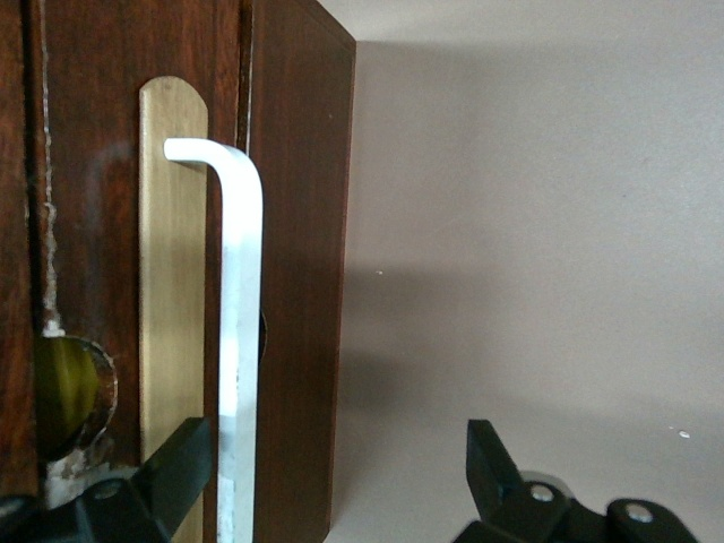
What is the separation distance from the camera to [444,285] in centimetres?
27.5

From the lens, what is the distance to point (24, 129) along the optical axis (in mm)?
111

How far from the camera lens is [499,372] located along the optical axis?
26.6cm

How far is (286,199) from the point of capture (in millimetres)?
226

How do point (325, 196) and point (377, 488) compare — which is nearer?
point (325, 196)

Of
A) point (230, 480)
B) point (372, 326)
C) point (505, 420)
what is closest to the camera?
point (230, 480)

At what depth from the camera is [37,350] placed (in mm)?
121

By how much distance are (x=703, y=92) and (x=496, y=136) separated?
0.100m

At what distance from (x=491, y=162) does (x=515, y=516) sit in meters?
0.207

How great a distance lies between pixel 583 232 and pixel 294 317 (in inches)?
6.58

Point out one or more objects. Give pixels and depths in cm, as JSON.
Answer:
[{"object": "drawer", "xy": [171, 283], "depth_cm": 15.5}]

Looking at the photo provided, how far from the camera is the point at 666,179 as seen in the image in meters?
0.225

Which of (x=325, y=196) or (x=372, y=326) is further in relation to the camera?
(x=372, y=326)

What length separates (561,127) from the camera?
0.791ft

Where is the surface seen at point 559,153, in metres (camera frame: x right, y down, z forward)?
(0.108, -0.069, 0.243)

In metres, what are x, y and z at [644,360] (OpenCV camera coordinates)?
(0.151, 0.045, 0.236)

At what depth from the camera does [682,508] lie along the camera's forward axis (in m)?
0.235

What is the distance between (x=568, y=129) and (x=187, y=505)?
24.9 cm
